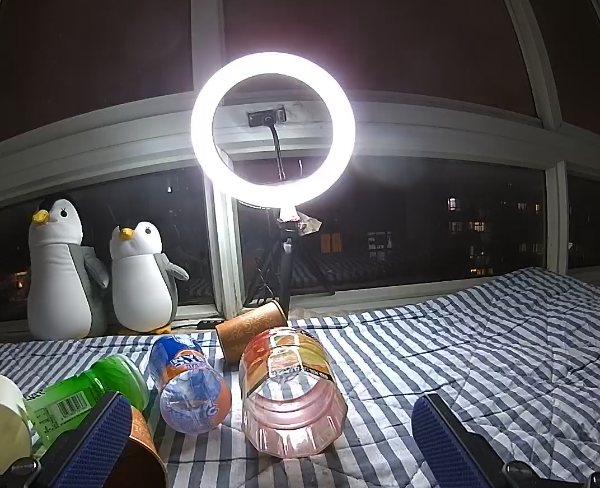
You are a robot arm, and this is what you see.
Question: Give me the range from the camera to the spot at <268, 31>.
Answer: The depth is 25.7 in.

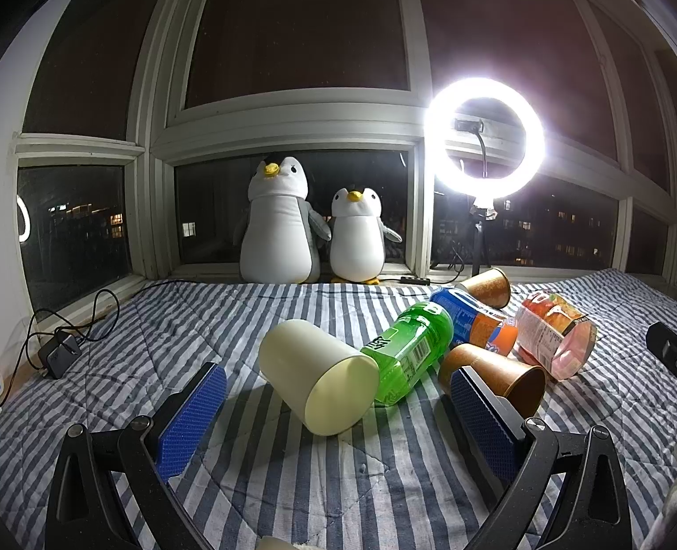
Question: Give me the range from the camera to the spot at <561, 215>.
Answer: The depth is 24.8 in.

